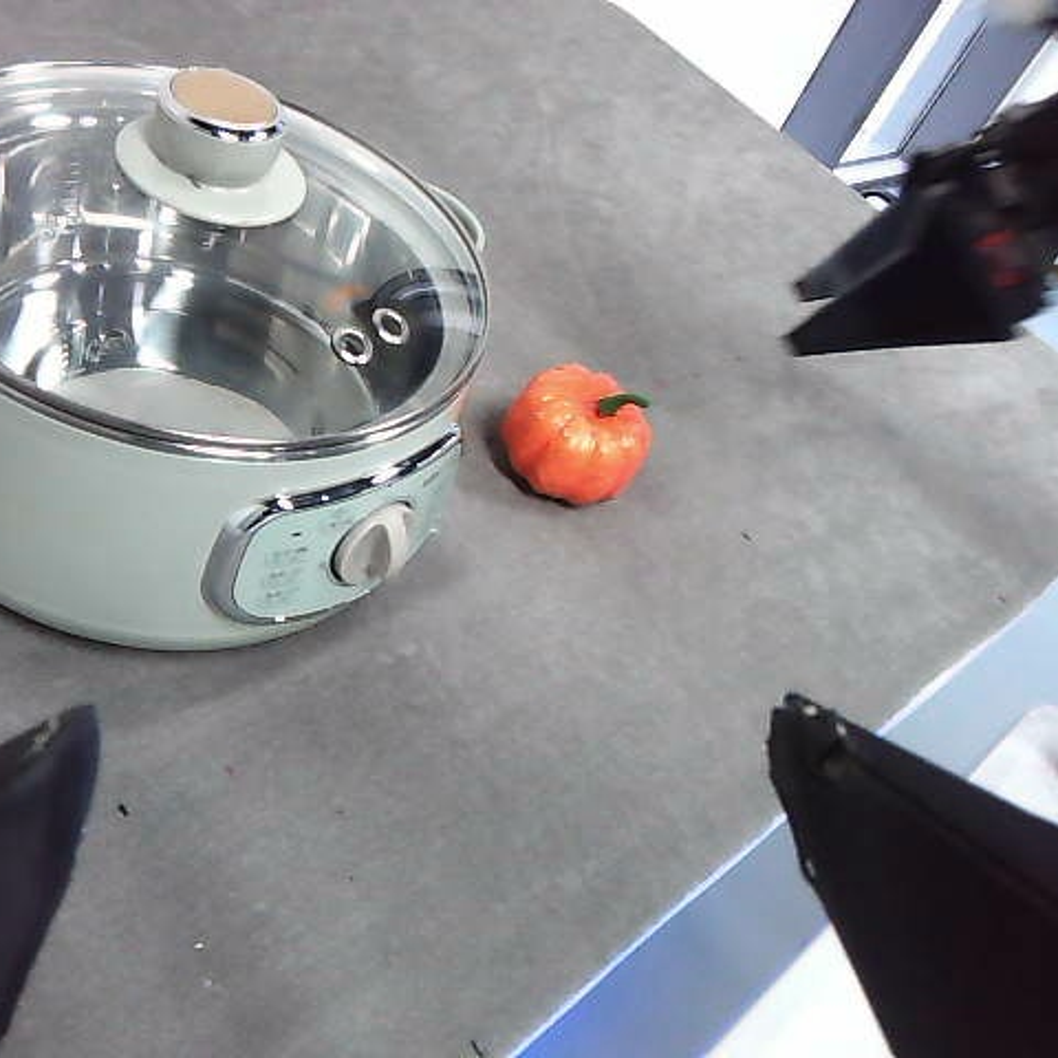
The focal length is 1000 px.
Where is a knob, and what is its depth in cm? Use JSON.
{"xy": [371, 552], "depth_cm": 38.9}
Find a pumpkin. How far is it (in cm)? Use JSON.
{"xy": [578, 435], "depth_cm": 54.1}
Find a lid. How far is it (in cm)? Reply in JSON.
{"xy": [278, 309], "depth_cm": 50.0}
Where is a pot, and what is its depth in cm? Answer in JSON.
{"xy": [175, 325], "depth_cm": 50.1}
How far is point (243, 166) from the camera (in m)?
0.361
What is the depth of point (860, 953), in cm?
11.2
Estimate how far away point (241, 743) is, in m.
0.412
